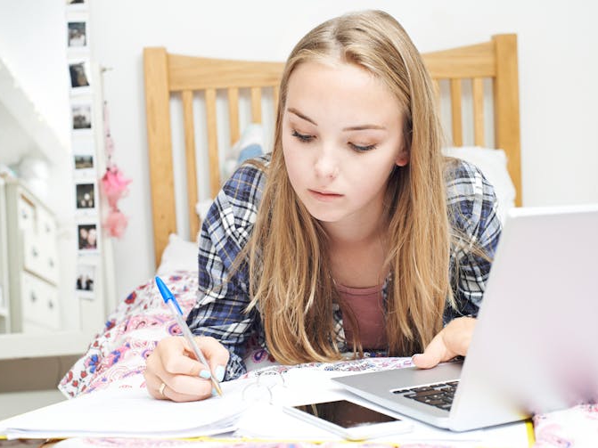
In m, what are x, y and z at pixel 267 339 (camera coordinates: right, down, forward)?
(-0.04, 0.16, 1.12)

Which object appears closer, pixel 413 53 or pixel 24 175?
pixel 413 53

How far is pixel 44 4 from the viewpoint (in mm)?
2182

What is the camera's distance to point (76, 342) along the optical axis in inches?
84.9

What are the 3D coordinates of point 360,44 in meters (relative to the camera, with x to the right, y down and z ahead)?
(0.08, -0.23, 1.01)

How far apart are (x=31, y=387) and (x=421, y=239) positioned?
1.79m

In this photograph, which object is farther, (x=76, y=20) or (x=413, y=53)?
(x=76, y=20)

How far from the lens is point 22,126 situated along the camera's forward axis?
220 cm

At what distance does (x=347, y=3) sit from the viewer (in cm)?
240

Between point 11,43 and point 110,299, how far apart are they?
0.75m

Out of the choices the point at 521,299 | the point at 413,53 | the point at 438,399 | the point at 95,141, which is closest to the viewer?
the point at 521,299

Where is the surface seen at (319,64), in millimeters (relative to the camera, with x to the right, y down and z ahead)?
(25, -197, 984)

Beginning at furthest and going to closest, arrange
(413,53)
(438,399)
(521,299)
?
1. (413,53)
2. (438,399)
3. (521,299)

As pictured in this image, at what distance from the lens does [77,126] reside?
2.11 meters

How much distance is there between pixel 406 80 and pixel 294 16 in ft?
4.72

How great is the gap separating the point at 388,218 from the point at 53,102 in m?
1.34

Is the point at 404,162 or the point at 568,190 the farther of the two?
the point at 568,190

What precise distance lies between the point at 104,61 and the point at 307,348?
1524 mm

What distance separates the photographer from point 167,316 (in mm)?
1468

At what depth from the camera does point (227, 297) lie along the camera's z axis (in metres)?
1.13

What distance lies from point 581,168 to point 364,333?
1.46 metres

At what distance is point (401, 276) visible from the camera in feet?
3.69

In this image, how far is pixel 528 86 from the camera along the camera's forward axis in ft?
7.94
